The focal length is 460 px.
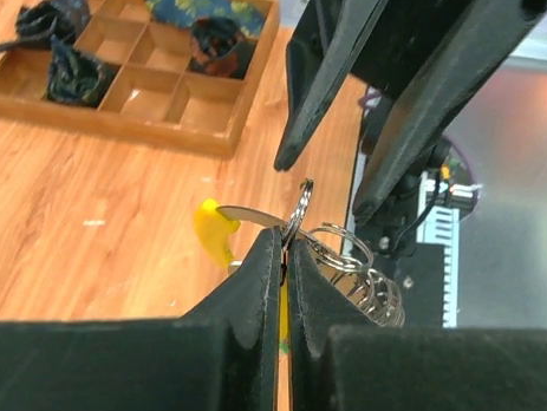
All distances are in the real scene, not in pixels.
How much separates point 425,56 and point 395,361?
6.52 inches

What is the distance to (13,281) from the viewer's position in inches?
20.84

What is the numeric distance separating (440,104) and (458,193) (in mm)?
464

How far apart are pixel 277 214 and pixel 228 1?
0.341 m

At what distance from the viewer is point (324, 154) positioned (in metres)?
0.598

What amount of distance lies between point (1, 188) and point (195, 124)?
25.7 centimetres

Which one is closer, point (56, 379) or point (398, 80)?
point (56, 379)

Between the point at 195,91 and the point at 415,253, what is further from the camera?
the point at 195,91

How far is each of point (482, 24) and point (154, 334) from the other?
13.3 centimetres

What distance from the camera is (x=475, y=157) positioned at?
0.590m

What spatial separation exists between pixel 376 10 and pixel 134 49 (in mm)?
574

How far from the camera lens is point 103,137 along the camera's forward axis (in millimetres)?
620

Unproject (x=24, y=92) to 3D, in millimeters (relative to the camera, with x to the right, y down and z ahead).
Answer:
(-356, -162, 658)

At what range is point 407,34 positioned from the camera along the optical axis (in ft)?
0.566

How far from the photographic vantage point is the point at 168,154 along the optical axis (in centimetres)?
60.6

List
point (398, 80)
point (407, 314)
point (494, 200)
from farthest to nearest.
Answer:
point (494, 200) → point (407, 314) → point (398, 80)

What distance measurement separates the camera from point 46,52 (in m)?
0.638

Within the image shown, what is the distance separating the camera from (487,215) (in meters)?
0.549

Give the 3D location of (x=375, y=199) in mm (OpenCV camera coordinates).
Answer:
(29, -2, 131)

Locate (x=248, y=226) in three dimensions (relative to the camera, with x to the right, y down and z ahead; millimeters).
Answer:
(-29, 24, 554)

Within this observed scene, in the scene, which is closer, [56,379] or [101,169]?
[56,379]

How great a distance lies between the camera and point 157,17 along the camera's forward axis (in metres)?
0.649

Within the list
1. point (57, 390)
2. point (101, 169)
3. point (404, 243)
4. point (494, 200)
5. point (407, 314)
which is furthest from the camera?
point (101, 169)
